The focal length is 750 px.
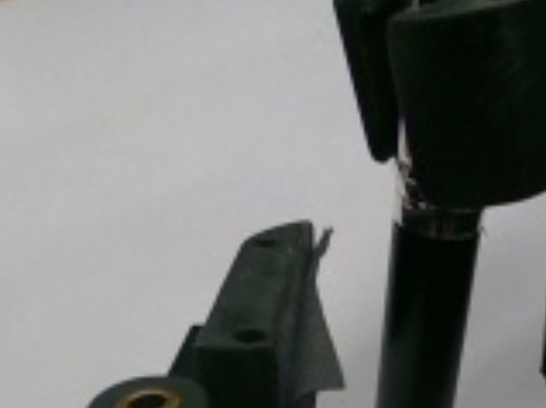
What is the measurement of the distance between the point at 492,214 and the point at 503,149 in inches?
7.99

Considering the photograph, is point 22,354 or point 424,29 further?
point 22,354

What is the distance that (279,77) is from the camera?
384 millimetres

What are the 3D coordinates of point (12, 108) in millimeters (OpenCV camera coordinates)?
(-114, -42, 349)

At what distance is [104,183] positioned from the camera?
0.291 m

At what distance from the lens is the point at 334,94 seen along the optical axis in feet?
1.206

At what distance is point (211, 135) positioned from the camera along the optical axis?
32.7 cm

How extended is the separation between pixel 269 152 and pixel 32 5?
24.2cm

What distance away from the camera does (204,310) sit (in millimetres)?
225

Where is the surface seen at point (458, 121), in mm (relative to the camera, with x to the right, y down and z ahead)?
(20, -9, 79)

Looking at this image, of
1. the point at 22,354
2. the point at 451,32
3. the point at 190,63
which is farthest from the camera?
the point at 190,63

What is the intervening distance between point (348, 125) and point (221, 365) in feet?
0.890

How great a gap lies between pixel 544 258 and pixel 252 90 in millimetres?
175

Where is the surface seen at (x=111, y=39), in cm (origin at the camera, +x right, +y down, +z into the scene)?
(-8.6, -9.0, 42.8)

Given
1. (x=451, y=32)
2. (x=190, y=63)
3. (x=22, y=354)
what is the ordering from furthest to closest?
(x=190, y=63) > (x=22, y=354) > (x=451, y=32)

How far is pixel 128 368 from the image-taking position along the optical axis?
0.671 ft

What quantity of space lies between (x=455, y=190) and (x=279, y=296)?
23 millimetres

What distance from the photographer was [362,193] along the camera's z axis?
0.938 ft

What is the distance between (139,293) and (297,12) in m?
0.290

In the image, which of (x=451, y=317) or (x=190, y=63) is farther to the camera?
(x=190, y=63)

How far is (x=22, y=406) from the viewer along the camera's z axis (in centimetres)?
19.3

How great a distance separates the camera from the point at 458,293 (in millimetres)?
83

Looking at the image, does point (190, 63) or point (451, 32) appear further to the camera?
point (190, 63)
